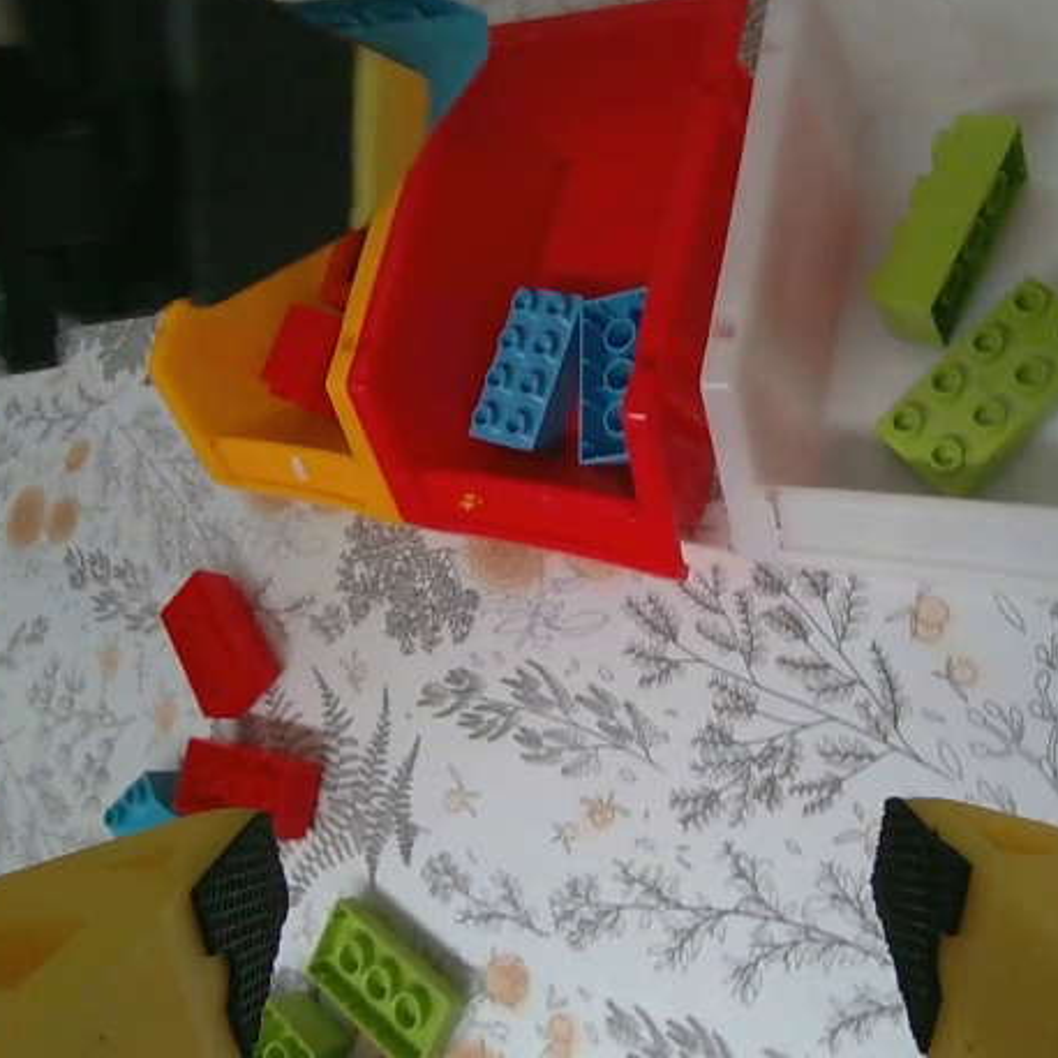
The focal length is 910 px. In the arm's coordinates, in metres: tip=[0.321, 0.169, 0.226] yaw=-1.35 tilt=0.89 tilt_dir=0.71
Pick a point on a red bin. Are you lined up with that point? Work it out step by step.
Red bin: at (585, 158)
Going straight down, the gripper lands at: (928, 809)
Error right in the picture: about -0.097 m
Error up in the picture: about 0.258 m
Picture right, in the arm's axes = (cos(yaw), sin(yaw)) = (cos(-1.35), sin(-1.35)) = (0.219, -0.976)
Picture up, in the arm's axes = (-sin(yaw), cos(yaw)) = (0.976, 0.219)
Move = error right * picture right + error up * picture up = -0.097 * (0.219, -0.976) + 0.258 * (0.976, 0.219) = (0.231, 0.151) m
Target = tip + move = (0.321, 0.169) + (0.231, 0.151) = (0.552, 0.320) m
Distance to move = sqrt(0.231^2 + 0.151^2) = 0.276 m
Lined up (within 0.02 m)? 0.276 >= 0.02, so no
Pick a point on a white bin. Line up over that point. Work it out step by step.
White bin: at (978, 525)
Going straight down, the gripper lands at: (928, 809)
Error right in the picture: about 0.029 m
Error up in the picture: about 0.071 m
Picture right, in the arm's axes = (cos(yaw), sin(yaw)) = (cos(-1.35), sin(-1.35)) = (0.219, -0.976)
Picture up, in the arm's axes = (-sin(yaw), cos(yaw)) = (0.976, 0.219)
Move = error right * picture right + error up * picture up = 0.029 * (0.219, -0.976) + 0.071 * (0.976, 0.219) = (0.076, -0.013) m
Target = tip + move = (0.321, 0.169) + (0.076, -0.013) = (0.397, 0.156) m
Distance to move = sqrt(0.076^2 + (-0.013)^2) = 0.077 m
Lined up before the move (within 0.02 m)? 0.077 >= 0.02, so no
